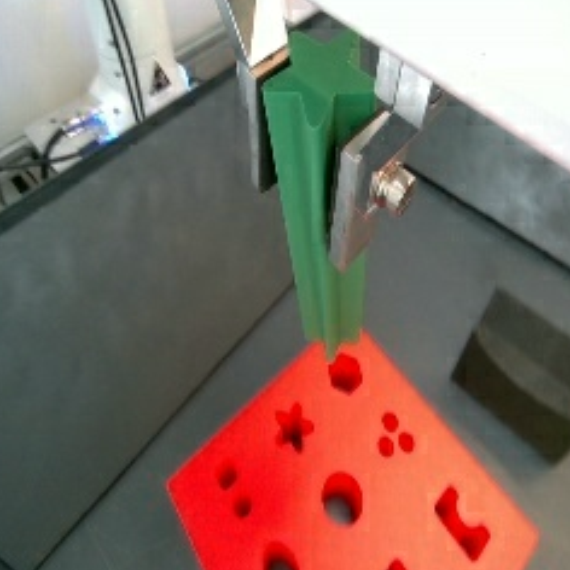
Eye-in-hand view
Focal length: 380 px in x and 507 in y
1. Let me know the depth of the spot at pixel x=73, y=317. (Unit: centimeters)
37 centimeters
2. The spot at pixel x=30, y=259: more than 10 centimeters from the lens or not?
yep
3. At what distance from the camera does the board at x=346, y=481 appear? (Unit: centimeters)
35 centimeters
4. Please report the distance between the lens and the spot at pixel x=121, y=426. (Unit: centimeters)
39 centimeters
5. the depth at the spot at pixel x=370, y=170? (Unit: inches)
4 inches
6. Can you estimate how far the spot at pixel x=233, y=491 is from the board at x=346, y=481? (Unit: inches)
4 inches
